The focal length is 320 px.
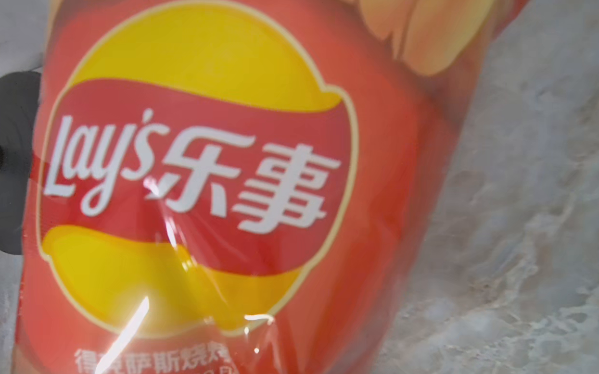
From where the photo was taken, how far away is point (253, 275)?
0.073 metres

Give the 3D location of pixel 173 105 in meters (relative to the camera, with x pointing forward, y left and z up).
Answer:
(0.078, 0.030, 0.017)

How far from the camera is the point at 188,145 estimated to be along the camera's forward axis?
7.6cm

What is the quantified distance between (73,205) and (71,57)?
0.121ft

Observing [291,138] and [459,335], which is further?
[459,335]

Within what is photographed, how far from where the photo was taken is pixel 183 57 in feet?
0.264

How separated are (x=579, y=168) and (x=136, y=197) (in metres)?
0.150

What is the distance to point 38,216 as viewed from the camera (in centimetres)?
8.2

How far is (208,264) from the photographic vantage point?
0.243 feet

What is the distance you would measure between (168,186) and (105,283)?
0.029 metres

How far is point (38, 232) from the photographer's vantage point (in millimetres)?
81

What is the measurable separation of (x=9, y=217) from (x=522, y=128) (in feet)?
0.934

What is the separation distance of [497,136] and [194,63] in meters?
0.118

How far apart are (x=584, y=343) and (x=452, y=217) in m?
0.060

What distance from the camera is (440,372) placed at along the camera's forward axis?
0.127m

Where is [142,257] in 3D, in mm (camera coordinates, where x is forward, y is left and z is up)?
(76, 39, -17)

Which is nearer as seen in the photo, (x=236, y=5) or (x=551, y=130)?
(x=236, y=5)

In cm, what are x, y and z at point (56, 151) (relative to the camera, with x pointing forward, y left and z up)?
(8.2, 6.4, 0.9)

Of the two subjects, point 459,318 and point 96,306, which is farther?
point 459,318

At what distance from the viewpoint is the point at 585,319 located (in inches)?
4.65

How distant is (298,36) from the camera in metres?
0.079
